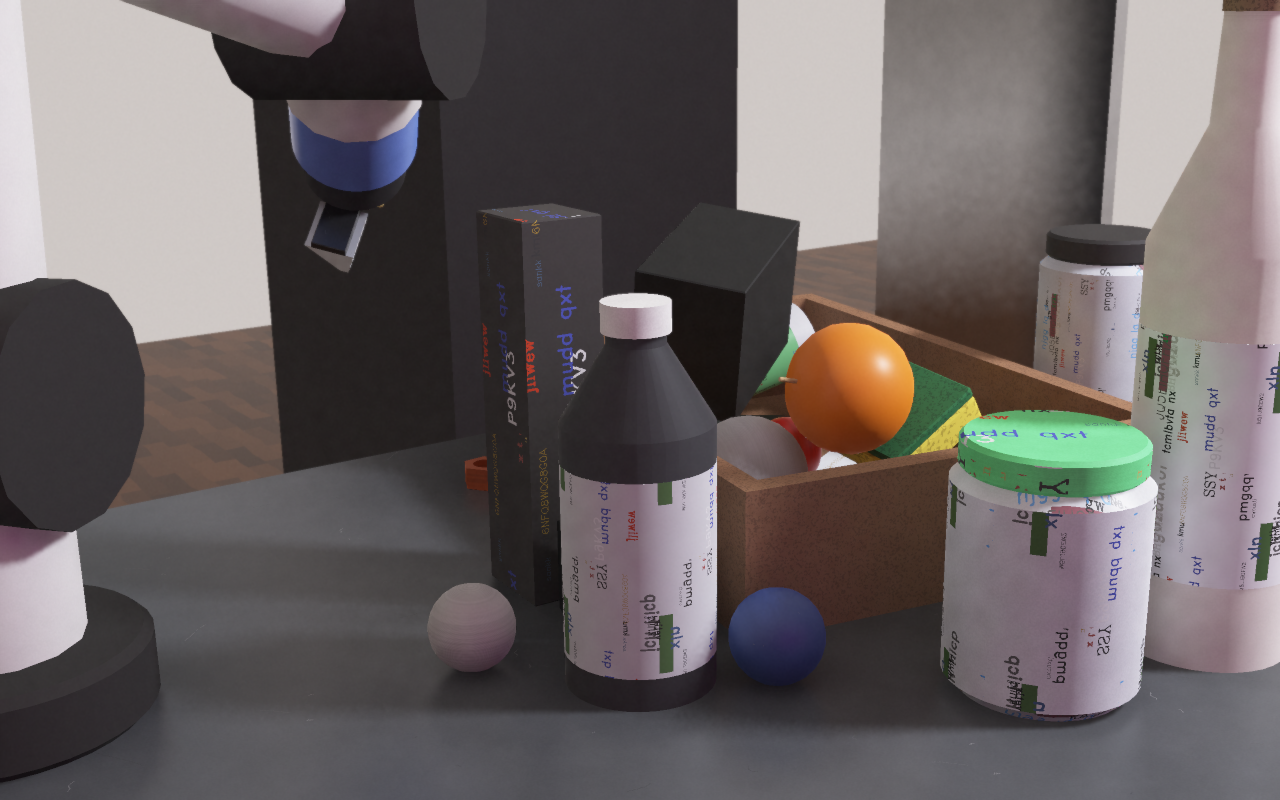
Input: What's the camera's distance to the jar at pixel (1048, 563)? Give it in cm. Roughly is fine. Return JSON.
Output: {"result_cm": 58}
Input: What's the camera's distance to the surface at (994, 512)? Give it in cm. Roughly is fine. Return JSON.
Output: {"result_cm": 59}
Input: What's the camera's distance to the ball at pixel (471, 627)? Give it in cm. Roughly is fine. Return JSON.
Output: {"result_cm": 63}
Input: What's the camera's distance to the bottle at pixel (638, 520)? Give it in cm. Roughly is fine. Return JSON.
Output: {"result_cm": 59}
